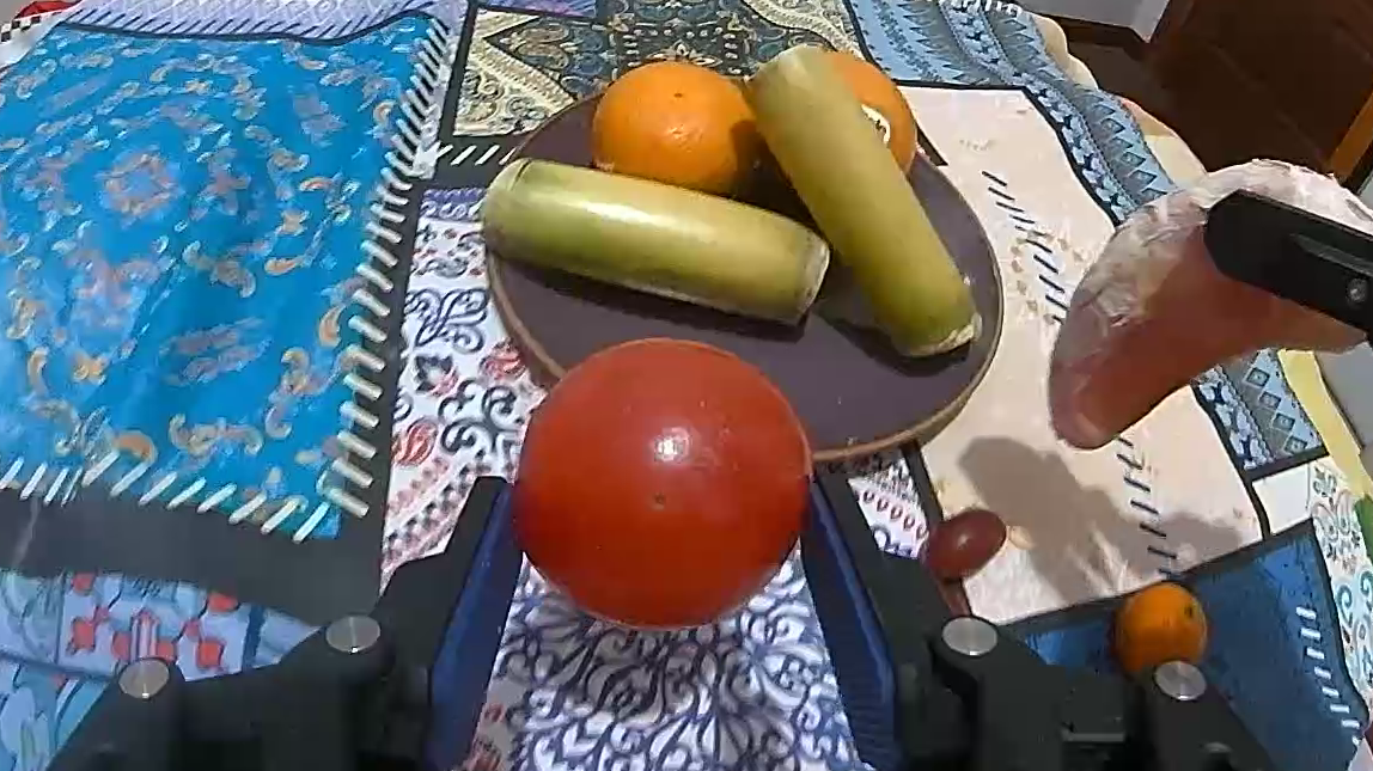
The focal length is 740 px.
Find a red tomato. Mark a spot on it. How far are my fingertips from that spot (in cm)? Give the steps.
Where the fingertips would meet: pixel (664, 498), depth: about 13.1 cm
Red tomato: pixel (660, 494), depth: about 9.8 cm
Forward = object depth - fingertip depth = 9.8 - 13.1 = -3.3 cm
Right of the fingertips: about 0.0 cm
Down from the fingertips: about -0.9 cm
Straight-line distance = sqrt(forward^2 + right^2 + down^2) = sqrt((-3.3)^2 + 0.0^2 + (-0.9)^2) = 3.4 cm
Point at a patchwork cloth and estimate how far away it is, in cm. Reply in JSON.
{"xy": [182, 267], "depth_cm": 21.7}
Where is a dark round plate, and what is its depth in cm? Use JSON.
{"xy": [859, 396], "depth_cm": 23.6}
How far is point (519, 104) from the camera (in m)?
0.325
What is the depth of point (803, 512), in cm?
11.1
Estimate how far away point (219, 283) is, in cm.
22.5
